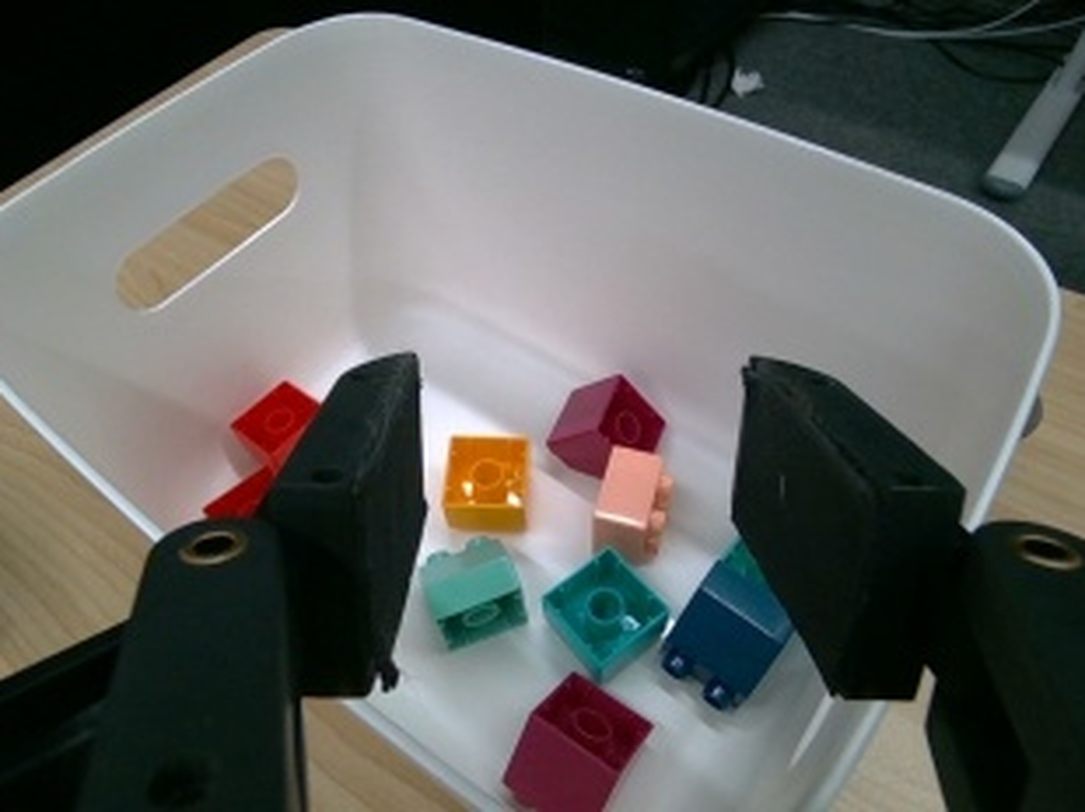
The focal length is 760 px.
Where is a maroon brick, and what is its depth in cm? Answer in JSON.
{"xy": [607, 421], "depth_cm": 30.2}
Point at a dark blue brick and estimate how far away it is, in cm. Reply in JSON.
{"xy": [729, 635], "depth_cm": 24.4}
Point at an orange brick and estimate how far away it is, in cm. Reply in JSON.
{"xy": [488, 481], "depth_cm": 30.2}
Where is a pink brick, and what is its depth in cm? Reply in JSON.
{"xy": [631, 502], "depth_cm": 27.1}
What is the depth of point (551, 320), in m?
0.34
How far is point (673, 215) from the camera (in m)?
0.25
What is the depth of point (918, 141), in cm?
146.7
